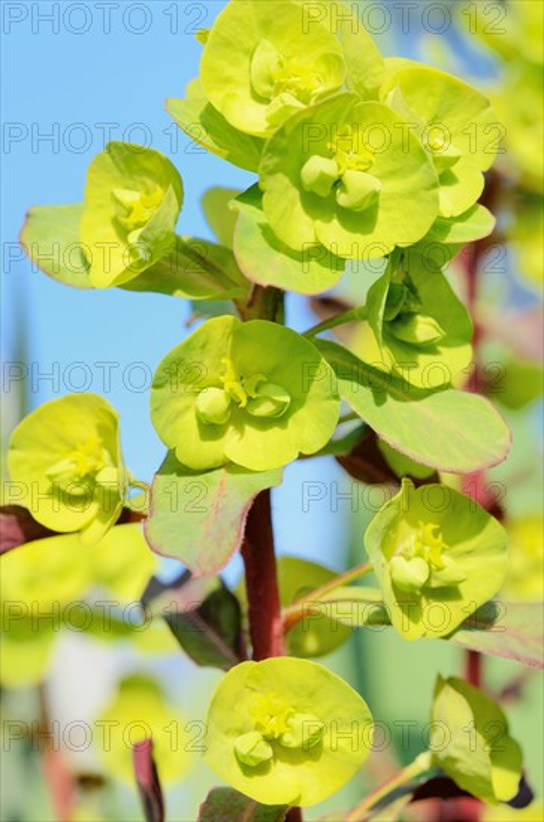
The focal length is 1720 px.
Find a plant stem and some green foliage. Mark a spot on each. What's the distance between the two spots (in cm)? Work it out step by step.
Plant stem: pixel (262, 580), depth ≈ 20.7 cm
Green foliage: pixel (422, 416), depth ≈ 20.4 cm
Offset in the image plane ≈ 2.7 cm
Depth offset = 20.7 - 20.4 = 0.3 cm
Total distance = √(offset in the image plane² + depth offset²) = √(2.7² + 0.3²) = 2.7 cm
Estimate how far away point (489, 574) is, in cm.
20.6
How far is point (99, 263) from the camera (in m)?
0.21
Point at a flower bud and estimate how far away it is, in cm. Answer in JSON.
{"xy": [417, 329], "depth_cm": 20.6}
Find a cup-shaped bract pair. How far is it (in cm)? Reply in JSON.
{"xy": [244, 396], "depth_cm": 19.9}
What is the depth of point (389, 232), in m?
0.20
